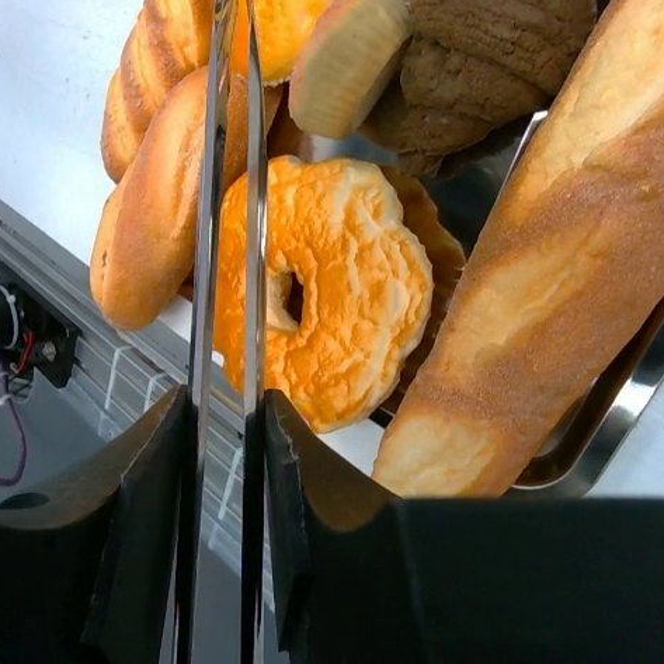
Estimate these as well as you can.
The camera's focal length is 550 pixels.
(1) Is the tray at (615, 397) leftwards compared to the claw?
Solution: nope
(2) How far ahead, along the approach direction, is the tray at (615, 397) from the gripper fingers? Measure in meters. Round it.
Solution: That'd be 0.04 m.
